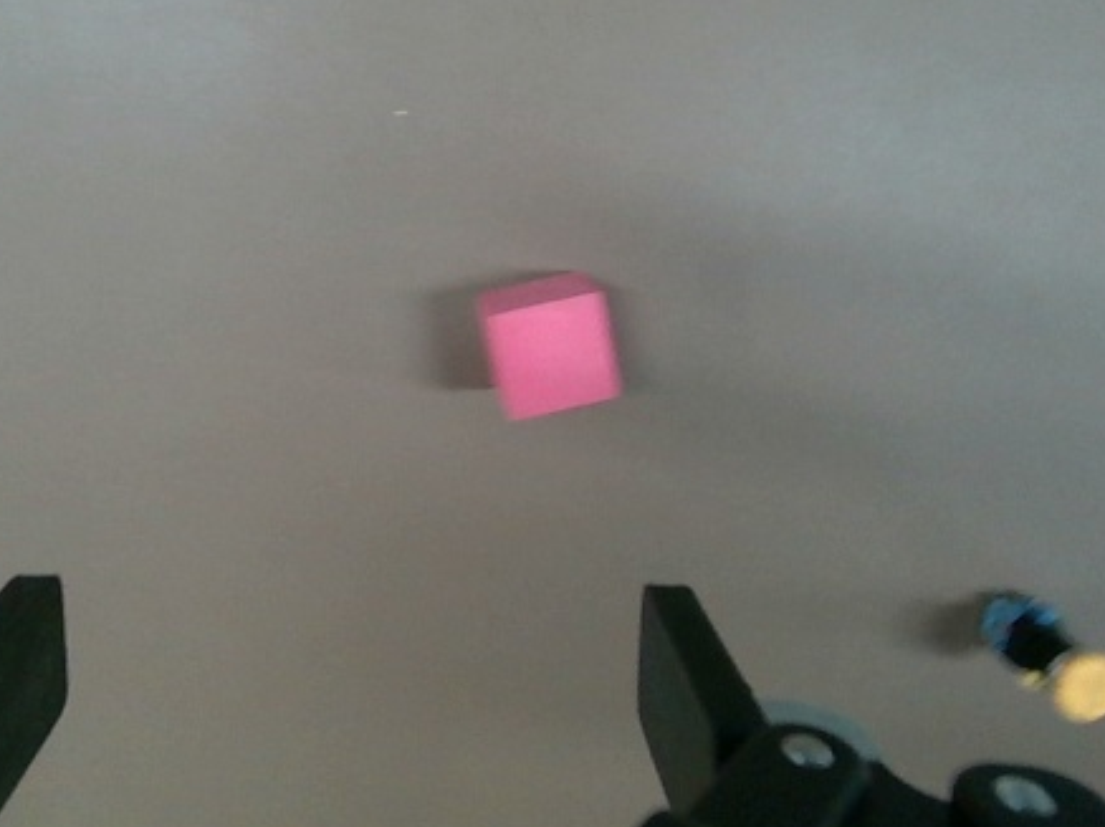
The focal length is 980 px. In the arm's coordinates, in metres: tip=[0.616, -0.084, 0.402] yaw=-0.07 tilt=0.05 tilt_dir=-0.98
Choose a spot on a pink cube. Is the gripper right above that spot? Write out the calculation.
Pink cube: pixel (549, 345)
Spot straight below the gripper: (374, 285)
Error right in the image ≈ 0.092 m
Error up in the image ≈ -0.026 m
Image right, in the arm's axes = (cos(yaw), sin(yaw)) = (cos(-0.07), sin(-0.07)) = (0.998, -0.070)
Image up, in the arm's axes = (-sin(yaw), cos(yaw)) = (0.070, 0.998)
Move = error right × image right + error up × image up = 0.092 × (0.998, -0.070) + (-0.026) × (0.070, 0.998) = (0.090, -0.032) m
Goal = tip + move = (0.616, -0.084) + (0.090, -0.032) = (0.706, -0.116) m
Distance to move = √(0.090² + (-0.032)²) = 0.096 m
Lined up (within 0.02 m)? 0.096 ≥ 0.02, so no
